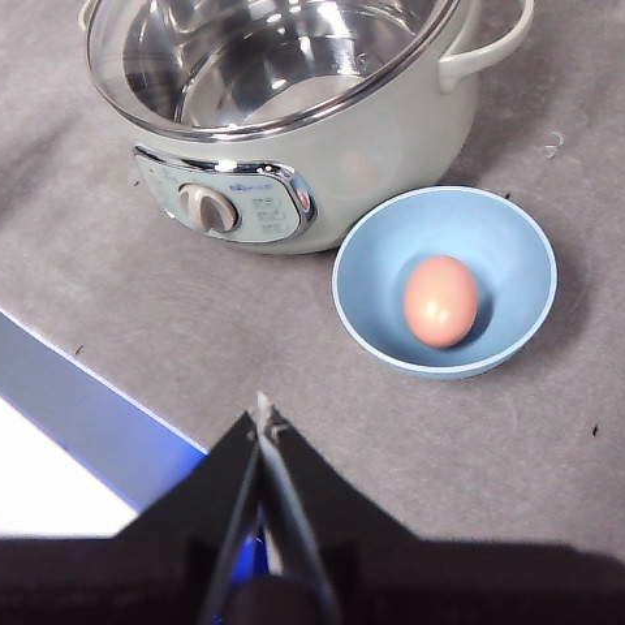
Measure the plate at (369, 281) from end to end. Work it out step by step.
True span ≈ 11.9 cm
Edge pixels: (332, 281), (557, 281)
Apparent span = 557 - 332 = 225 px
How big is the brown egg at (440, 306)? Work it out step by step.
True span ≈ 5.6 cm
Edge pixels: (440, 255), (440, 347)
Apparent span = 347 - 255 = 92 px
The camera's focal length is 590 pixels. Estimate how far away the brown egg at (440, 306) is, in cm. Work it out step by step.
Distance = focal length × true span / apparent span = 590 × 5.6 / 92 = 35.9 cm
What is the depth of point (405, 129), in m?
0.332
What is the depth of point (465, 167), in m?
0.423
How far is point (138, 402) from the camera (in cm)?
41.1
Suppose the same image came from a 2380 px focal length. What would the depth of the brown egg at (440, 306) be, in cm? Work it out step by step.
Distance = focal length × true span / apparent span = 2380 × 5.6 / 92 = 144.9 cm
